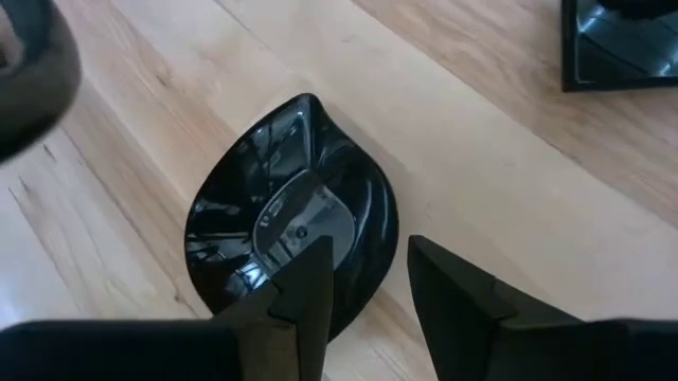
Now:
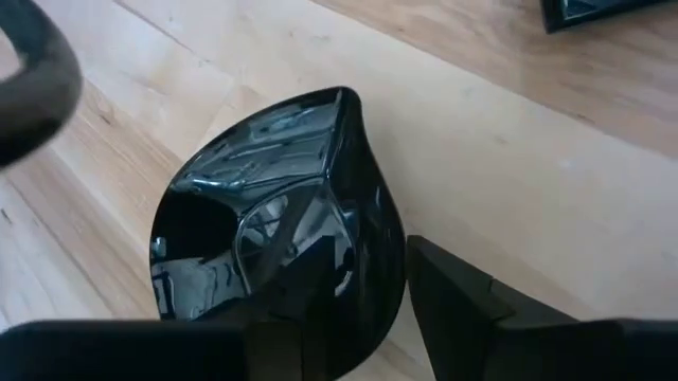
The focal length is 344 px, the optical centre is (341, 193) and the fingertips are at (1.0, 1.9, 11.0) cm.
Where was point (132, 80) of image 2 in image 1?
[194, 50]
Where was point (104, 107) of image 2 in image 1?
[161, 68]
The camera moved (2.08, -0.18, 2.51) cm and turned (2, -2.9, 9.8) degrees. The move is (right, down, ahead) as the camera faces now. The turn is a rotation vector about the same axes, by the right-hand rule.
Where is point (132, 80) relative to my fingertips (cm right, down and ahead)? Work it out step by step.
Same point in image 1: (194, 50)
Lens distortion: small
Without the rotation = (194, 50) rotated by (-2, 2.9, -9.8) degrees = (196, 91)
Disparity in x = 196 - 132 = 64 px
Pixels from centre = 196 - 341 = -145 px
Depth = (focal length * move right - pixels from centre * move ahead) / disparity = (344 * 2.08 - (-145) * 2.51) / 64 = (715.52 - (-363.95)) / 64 = 1079.47 / 64 = 16.9 cm
Right of the camera = (x - centre x) * depth / focal length = (132 - 341) * 16.9 / 344 = -10.3 cm
Down from the camera = (y - centre y) * depth / focal length = (80 - 193) * 16.9 / 344 = -5.6 cm
Offset = (right, down, depth) - fingertips = (-10.3, -5.6, 16.9) - (1.0, 1.9, 11.0) = (-11.3, -7.5, 5.9) cm
If I closed now, would that point be between the fingertips? no
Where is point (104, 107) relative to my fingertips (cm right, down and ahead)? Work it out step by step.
Same point in image 1: (161, 68)
Lens distortion: small
Without the rotation = (161, 68) rotated by (-2, 2.9, -9.8) degrees = (167, 114)
Disparity in x = 167 - 104 = 63 px
Pixels from centre = 167 - 341 = -174 px
Depth = (focal length * move right - pixels from centre * move ahead) / disparity = (344 * 2.08 - (-174) * 2.51) / 63 = (715.52 - (-436.74)) / 63 = 1152.26 / 63 = 18.3 cm
Right of the camera ~ -12.8 cm
Down from the camera ~ -4.7 cm
Offset = (right, down, depth) - fingertips = (-12.8, -4.7, 18.3) - (1.0, 1.9, 11.0) = (-13.8, -6.6, 7.3) cm
If I closed now, would that point be between the fingertips? no
